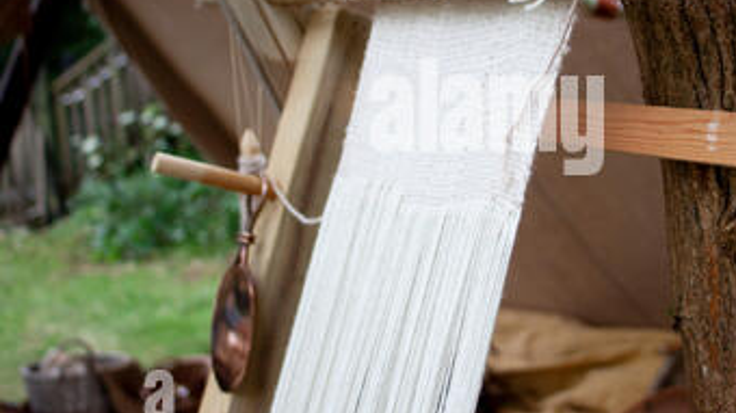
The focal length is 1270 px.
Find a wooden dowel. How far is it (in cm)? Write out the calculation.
Position in the image: (208, 174)
Edges: (152, 161), (273, 191)
Size in pixels = sqrt((273 - 152)^2 + (191 - 161)^2) = 125 px
Real size ≈ 15.9 cm
Distance = focal length * real size / size in pixels = 1270 * 15.9 / 125 = 161.5 cm
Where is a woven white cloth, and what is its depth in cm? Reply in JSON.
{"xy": [425, 191], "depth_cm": 150.5}
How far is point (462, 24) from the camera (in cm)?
153.2
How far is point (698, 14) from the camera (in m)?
1.466
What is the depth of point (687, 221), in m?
1.539
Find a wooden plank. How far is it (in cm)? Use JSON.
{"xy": [280, 228], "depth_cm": 169.2}
